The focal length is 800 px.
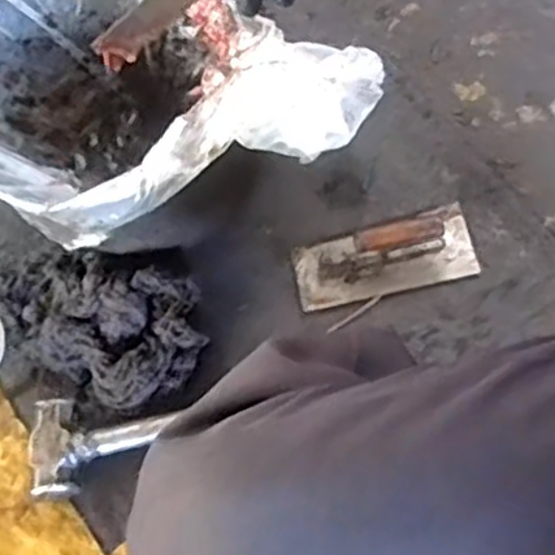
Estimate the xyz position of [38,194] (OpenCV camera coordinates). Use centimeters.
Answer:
(-21.8, -7.7, 77.2)

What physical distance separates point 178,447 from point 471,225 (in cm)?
59.2

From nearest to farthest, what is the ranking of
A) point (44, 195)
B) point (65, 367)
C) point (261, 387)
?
1. point (261, 387)
2. point (44, 195)
3. point (65, 367)

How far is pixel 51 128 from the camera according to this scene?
2.992 feet

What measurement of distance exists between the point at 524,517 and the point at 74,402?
0.603 m

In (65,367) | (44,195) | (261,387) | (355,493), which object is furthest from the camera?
(65,367)

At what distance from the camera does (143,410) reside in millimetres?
856

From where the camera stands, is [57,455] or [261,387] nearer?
[261,387]

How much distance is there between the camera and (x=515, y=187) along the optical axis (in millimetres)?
875

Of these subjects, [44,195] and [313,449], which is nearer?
[313,449]

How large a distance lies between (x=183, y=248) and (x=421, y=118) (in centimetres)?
31.2

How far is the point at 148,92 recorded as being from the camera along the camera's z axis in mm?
950

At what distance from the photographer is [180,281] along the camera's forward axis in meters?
0.864

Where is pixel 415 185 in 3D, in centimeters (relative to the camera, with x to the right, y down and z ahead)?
(15.8, -10.6, 90.2)

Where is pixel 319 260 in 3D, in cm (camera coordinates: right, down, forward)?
(4.7, -1.9, 88.5)

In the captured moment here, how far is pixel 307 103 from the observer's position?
29.87 inches

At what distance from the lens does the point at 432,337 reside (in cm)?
84.9

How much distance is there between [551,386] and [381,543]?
0.107 m

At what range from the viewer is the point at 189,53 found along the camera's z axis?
2.857 feet

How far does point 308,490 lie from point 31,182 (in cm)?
55.4

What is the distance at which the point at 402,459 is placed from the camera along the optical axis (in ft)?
1.091

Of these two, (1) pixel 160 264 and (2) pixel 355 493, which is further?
(1) pixel 160 264

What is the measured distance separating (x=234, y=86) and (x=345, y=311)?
284 millimetres
